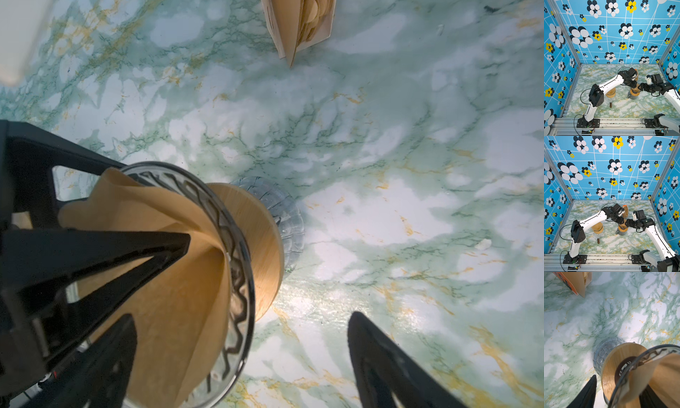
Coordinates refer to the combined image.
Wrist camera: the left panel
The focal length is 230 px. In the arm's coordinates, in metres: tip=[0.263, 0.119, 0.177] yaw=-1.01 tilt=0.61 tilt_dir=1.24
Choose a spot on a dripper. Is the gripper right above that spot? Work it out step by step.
Dripper: pixel (243, 289)
Going straight down, the gripper lands at: (239, 324)
Error right in the image ≈ 0.002 m
Error up in the image ≈ 0.014 m
Image right, in the arm's axes = (cos(yaw), sin(yaw)) = (cos(-1.01), sin(-1.01)) = (0.532, -0.847)
Image up, in the arm's axes = (-sin(yaw), cos(yaw)) = (0.847, 0.532)
Move = error right × image right + error up × image up = 0.002 × (0.532, -0.847) + 0.014 × (0.847, 0.532) = (0.013, 0.006) m
Target = tip + move = (0.263, 0.119) + (0.013, 0.006) = (0.276, 0.125) m
Length of the move = √(0.013² + 0.006²) = 0.014 m
Lined up (within 0.02 m)? 0.014 < 0.02, so yes
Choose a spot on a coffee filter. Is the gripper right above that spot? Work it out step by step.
Coffee filter: pixel (176, 314)
Going straight down, the gripper lands at: (239, 324)
Error right in the image ≈ -0.051 m
Error up in the image ≈ -0.017 m, after correcting for the viewing angle (in raw pixels, the point is above the landing spot)
Image right, in the arm's axes = (cos(yaw), sin(yaw)) = (cos(-1.01), sin(-1.01)) = (0.532, -0.847)
Image up, in the arm's axes = (-sin(yaw), cos(yaw)) = (0.847, 0.532)
Move = error right × image right + error up × image up = -0.051 × (0.532, -0.847) + (-0.017) × (0.847, 0.532) = (-0.042, 0.034) m
Target = tip + move = (0.263, 0.119) + (-0.042, 0.034) = (0.221, 0.153) m
Length of the move = √((-0.042)² + 0.034²) = 0.054 m
Lined up (within 0.02 m)? 0.054 ≥ 0.02, so no
